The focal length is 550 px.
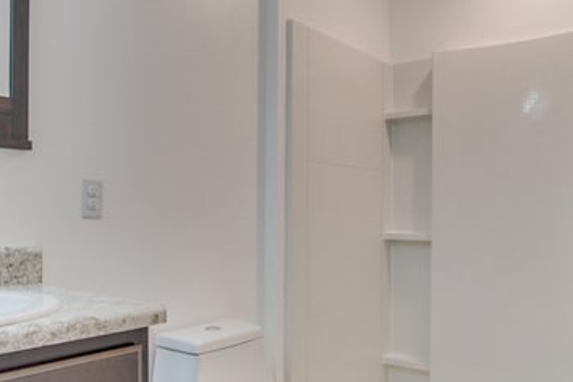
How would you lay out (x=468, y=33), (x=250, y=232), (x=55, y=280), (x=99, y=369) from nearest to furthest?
(x=99, y=369) → (x=55, y=280) → (x=250, y=232) → (x=468, y=33)

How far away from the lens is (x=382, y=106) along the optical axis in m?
2.87

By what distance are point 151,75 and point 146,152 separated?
9.9 inches

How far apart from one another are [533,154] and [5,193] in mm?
2050

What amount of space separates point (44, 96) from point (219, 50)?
28.3 inches

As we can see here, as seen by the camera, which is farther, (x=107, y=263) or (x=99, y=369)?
(x=107, y=263)

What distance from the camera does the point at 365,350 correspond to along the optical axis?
266cm

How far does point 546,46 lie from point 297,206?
1.28 m

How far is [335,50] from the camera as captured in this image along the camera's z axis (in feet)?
8.22

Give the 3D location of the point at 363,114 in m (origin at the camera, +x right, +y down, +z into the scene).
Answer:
(0.37, -0.37, 2.70)

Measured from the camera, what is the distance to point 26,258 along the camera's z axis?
1433 millimetres

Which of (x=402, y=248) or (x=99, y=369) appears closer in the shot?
(x=99, y=369)

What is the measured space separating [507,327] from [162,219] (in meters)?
1.61

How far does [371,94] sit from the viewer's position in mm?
2764

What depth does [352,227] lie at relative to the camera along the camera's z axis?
2.58 meters

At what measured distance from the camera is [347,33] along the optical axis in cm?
265

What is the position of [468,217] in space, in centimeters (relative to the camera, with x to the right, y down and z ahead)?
(84, 12, 255)

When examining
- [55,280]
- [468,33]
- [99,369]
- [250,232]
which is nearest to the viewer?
[99,369]

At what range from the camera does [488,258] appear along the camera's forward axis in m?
2.50

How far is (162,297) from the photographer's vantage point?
5.94 feet

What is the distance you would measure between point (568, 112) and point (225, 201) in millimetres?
1474

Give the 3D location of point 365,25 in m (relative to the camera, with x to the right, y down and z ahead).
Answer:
(0.39, -0.82, 2.77)
